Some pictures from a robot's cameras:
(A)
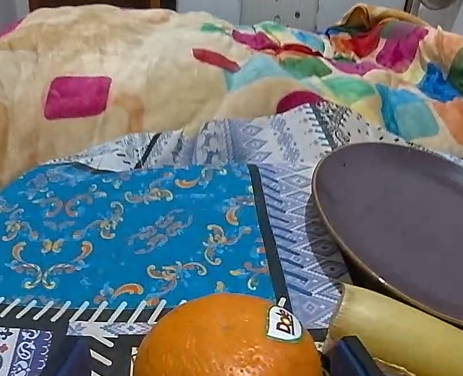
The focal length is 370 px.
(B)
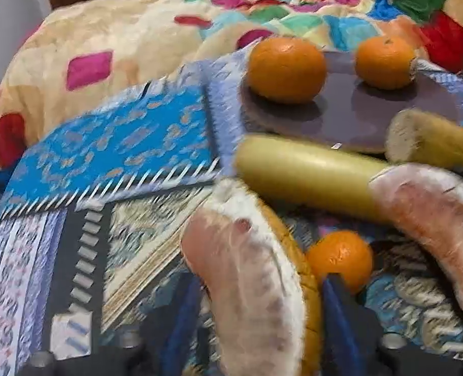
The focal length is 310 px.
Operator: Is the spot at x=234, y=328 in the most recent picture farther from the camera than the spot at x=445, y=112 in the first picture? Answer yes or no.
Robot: no
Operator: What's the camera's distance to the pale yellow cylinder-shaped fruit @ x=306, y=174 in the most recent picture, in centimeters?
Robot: 16.7
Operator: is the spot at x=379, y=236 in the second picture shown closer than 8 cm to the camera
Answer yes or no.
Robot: no
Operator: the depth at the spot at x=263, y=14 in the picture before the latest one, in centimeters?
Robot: 157.2
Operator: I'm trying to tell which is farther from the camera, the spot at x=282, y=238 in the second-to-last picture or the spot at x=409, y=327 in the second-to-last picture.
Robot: spot at x=282, y=238 in the second-to-last picture
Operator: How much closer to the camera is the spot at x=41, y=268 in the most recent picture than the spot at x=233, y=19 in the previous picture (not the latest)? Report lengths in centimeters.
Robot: 171.6
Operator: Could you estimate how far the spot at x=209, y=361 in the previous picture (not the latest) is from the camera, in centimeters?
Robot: 9.4
